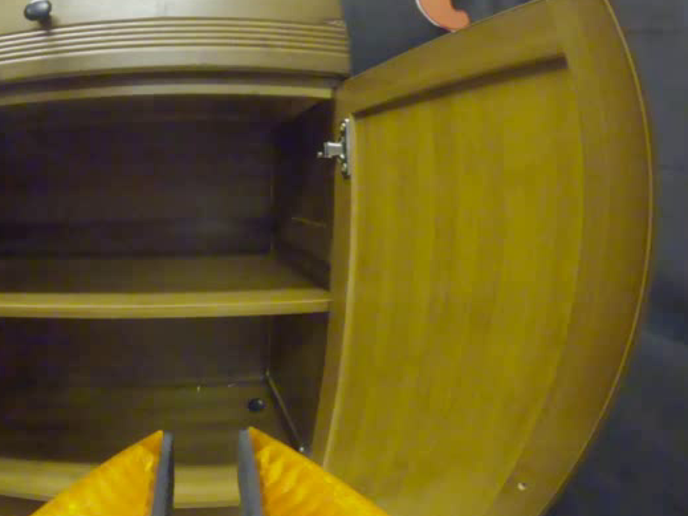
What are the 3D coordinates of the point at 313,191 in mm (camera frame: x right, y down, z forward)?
(-33, -86, 479)

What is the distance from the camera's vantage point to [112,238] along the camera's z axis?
1.952ft

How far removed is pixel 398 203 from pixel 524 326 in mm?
143

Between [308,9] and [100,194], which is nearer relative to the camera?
[308,9]

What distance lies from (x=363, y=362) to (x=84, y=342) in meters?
0.545

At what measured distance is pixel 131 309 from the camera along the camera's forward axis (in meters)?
0.326

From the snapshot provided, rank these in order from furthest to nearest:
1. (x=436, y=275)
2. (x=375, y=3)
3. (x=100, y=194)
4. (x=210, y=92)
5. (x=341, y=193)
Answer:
(x=375, y=3) → (x=100, y=194) → (x=341, y=193) → (x=210, y=92) → (x=436, y=275)

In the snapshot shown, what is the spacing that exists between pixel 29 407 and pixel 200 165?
54.3 cm

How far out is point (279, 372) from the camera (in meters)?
0.697

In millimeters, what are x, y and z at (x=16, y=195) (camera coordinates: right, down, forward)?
(-518, -121, 521)

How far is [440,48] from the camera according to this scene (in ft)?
0.722

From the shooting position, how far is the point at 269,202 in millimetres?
676

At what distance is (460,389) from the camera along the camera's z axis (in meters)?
0.234

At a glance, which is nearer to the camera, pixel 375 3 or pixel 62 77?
pixel 62 77

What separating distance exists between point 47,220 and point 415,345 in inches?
23.66

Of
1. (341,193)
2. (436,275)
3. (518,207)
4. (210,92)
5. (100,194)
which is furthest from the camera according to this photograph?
(100,194)

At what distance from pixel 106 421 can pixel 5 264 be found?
31.5cm

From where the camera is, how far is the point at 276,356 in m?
0.719

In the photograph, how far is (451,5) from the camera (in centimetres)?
82.3

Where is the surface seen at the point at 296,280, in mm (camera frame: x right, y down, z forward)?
(-54, 29, 477)

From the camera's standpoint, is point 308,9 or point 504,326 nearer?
point 504,326

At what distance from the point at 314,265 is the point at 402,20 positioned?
688 mm

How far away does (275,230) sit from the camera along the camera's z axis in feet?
2.225
